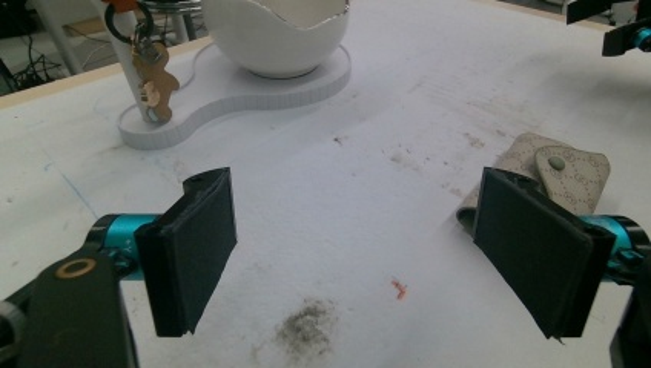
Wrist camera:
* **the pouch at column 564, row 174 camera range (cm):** 20.9
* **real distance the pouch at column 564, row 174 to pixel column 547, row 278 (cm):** 16.9
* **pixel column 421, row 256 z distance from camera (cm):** 19.8
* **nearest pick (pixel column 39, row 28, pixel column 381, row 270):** pixel column 381, row 270
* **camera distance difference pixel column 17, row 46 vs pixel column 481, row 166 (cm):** 163.4
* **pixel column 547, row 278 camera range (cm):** 7.6
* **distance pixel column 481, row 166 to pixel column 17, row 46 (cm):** 261.0
